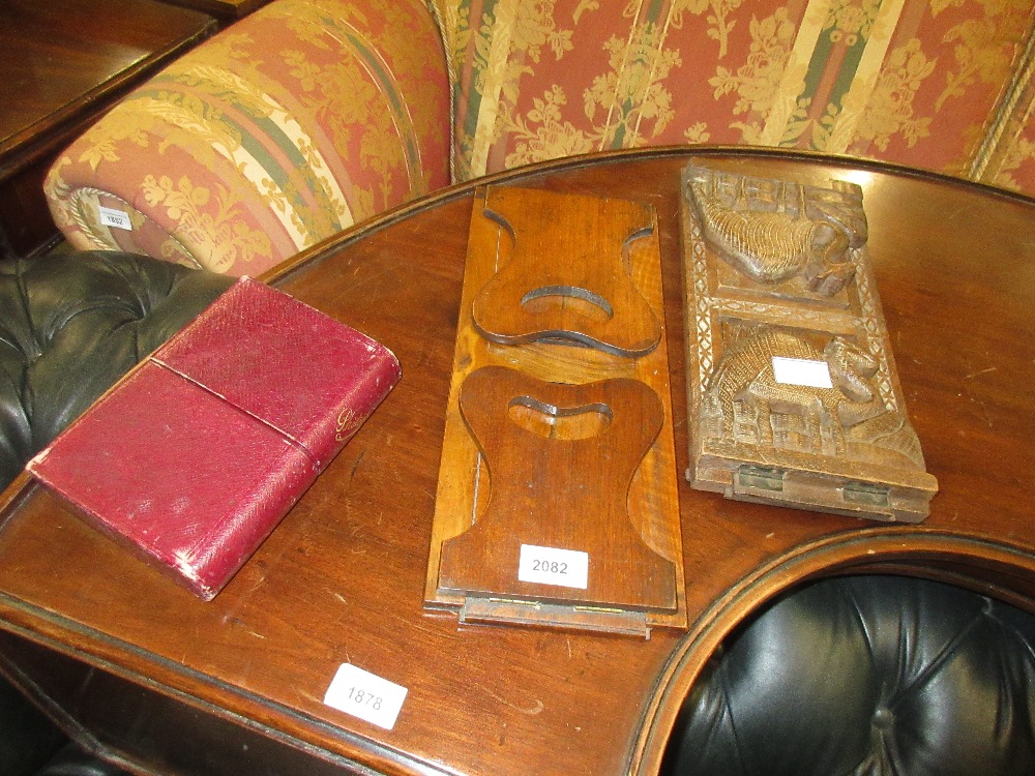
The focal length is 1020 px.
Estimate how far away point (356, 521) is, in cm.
63.0
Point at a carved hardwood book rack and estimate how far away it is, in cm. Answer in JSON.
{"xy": [559, 423], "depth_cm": 68.0}
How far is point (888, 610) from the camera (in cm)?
86.2
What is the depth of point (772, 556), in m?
0.650
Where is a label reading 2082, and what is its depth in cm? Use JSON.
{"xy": [553, 566], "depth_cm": 59.5}
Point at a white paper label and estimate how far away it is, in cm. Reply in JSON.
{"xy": [365, 695], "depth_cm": 56.0}
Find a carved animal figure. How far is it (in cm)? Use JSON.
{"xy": [795, 399], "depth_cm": 68.1}
